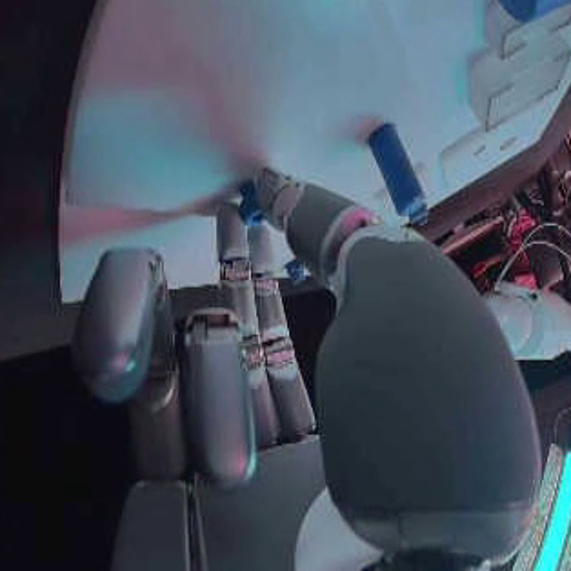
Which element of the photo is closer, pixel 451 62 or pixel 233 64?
pixel 233 64

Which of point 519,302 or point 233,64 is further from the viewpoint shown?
point 519,302

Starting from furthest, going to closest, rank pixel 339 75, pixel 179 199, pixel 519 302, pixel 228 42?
pixel 519 302 → pixel 179 199 → pixel 339 75 → pixel 228 42

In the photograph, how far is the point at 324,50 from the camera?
7.3 centimetres

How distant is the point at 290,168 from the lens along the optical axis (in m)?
0.127

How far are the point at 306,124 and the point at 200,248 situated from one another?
0.322ft

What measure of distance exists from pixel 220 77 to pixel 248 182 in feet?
0.177

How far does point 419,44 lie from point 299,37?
57 millimetres

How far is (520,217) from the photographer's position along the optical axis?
896 millimetres

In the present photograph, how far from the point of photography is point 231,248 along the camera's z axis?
4.62 inches

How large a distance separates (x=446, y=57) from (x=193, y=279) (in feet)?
0.741

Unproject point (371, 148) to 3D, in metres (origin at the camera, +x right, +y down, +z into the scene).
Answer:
(0.045, -0.060, 0.118)

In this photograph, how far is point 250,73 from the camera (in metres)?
0.073

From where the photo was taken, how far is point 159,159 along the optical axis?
3.39 inches

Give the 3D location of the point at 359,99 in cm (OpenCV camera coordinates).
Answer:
(3.2, -7.1, 10.0)

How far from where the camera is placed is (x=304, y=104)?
3.67 inches

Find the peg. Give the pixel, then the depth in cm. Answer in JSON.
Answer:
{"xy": [395, 168], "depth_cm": 10.9}

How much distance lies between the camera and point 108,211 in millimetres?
93
